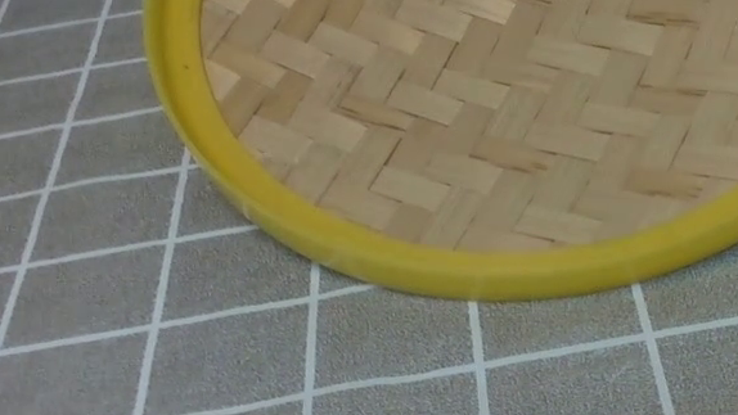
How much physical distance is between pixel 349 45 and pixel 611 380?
0.552 feet

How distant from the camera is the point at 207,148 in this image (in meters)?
0.38

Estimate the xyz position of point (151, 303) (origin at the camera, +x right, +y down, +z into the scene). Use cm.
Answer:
(-6.6, 3.0, 37.1)

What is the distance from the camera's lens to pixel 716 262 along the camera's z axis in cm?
32.8

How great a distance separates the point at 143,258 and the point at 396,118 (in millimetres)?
93

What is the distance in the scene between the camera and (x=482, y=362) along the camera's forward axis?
1.045 ft

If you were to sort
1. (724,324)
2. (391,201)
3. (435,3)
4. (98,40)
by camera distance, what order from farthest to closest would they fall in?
(98,40) → (435,3) → (391,201) → (724,324)

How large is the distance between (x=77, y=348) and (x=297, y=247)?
70mm

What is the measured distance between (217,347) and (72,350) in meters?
0.04

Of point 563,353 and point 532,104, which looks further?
point 532,104

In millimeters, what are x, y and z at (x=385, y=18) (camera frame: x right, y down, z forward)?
(6, -68, 423)

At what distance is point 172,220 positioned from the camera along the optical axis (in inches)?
15.80

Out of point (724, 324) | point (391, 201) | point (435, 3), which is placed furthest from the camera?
point (435, 3)

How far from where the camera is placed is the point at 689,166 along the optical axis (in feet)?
1.14

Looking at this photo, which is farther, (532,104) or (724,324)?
(532,104)

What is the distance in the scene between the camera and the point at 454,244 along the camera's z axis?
349mm

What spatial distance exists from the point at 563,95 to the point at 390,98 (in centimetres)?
5.9

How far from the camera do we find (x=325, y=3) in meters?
0.43

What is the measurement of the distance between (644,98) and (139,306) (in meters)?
0.17

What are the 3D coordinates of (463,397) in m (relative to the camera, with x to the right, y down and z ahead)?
(0.025, 0.051, 0.311)

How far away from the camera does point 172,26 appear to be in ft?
1.37

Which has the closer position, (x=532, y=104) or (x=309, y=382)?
(x=309, y=382)

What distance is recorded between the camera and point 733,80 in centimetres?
36.6
